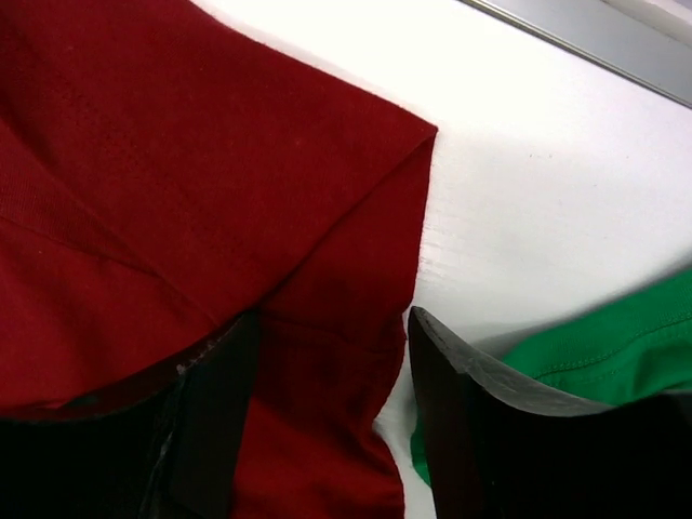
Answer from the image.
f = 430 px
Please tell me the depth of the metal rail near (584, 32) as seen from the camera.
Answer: 6.0 in
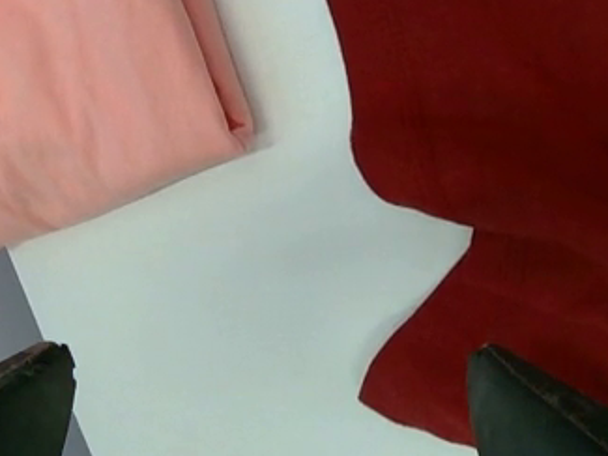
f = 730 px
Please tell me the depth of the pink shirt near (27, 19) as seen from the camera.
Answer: 12.2 in
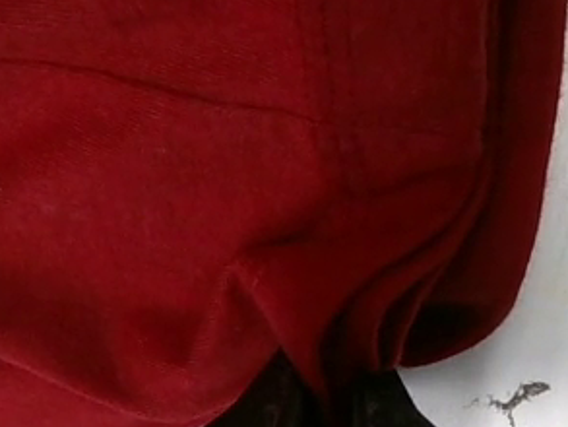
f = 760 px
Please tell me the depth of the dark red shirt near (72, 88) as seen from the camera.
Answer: 5.1 in
